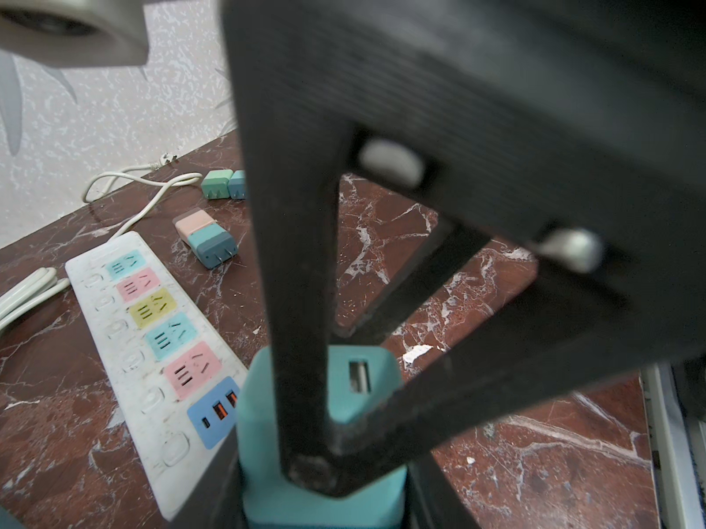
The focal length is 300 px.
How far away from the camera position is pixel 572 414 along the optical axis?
223 mm

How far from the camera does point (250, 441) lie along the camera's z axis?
66 millimetres

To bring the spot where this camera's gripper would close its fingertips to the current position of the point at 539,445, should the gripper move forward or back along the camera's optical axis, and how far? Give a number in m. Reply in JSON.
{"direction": "forward", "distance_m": 0.114}

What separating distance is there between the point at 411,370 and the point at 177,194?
1.460 ft

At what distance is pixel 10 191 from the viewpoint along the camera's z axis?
39.7 cm

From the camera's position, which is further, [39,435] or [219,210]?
[219,210]

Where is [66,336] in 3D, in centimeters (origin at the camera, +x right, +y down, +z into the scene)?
(-28.6, 6.7, 27.4)

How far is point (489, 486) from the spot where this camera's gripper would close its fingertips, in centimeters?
15.6

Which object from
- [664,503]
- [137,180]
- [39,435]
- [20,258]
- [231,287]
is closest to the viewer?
[664,503]

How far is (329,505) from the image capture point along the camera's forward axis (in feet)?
0.227

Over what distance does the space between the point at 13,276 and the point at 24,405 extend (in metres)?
0.212

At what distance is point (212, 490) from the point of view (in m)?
0.063

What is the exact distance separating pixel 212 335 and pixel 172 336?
1.38 inches

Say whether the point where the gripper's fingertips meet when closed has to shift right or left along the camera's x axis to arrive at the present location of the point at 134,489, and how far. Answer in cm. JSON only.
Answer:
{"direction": "left", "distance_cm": 13.8}

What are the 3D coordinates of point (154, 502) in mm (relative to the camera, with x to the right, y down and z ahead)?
(-129, 144, 183)

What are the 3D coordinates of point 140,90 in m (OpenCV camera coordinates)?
(-0.393, -0.300, 0.515)

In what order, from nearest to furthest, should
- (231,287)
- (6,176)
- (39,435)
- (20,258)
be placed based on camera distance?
(39,435), (231,287), (20,258), (6,176)

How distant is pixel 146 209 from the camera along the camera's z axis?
420 mm

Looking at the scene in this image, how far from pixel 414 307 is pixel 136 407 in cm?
21.3

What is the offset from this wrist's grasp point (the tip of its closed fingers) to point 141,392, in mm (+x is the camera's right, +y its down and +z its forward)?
(-145, 36, 109)

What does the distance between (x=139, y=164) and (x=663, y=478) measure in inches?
29.80

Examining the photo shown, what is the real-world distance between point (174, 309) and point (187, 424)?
10.5 cm

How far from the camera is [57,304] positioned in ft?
0.997

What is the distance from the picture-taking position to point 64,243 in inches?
15.04

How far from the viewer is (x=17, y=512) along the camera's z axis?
6.98 inches

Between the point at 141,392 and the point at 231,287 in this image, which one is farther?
the point at 231,287
